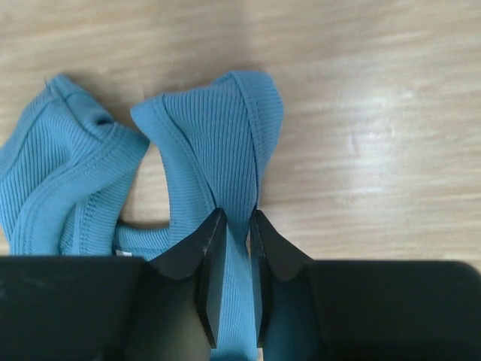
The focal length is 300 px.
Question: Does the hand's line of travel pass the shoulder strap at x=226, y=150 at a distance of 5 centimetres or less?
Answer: yes

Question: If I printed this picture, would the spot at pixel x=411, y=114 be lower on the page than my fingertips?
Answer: no

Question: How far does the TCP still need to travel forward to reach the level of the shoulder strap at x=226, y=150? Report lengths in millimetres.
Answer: 13 millimetres

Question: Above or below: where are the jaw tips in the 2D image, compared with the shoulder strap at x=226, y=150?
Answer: below

